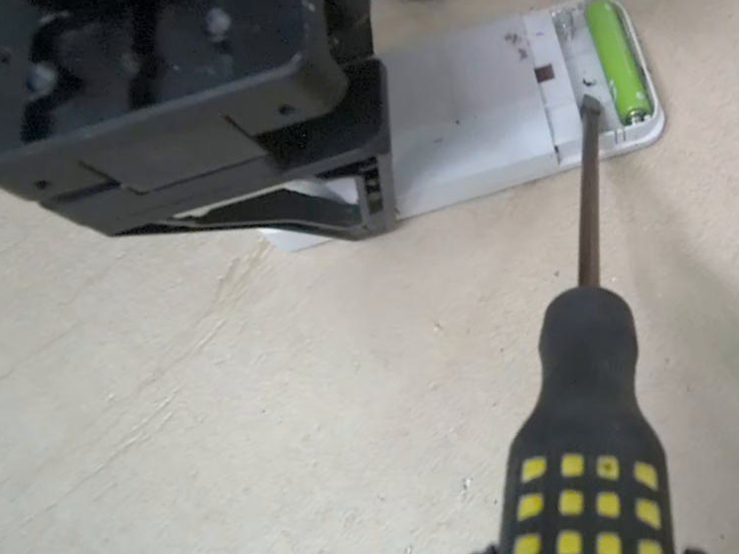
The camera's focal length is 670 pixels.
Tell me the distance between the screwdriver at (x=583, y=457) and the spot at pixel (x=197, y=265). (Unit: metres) About 0.178 metres apart.
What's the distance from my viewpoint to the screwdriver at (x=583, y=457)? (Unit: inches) Maybe 3.2 inches.
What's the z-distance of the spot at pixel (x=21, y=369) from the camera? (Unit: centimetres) Roughly 25.1 centimetres from the viewpoint.
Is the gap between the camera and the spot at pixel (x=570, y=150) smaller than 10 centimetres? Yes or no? no
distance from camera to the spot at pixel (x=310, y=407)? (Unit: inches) I'd say 8.3 inches.
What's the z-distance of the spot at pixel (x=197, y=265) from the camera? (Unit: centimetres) Approximately 24.1 centimetres.
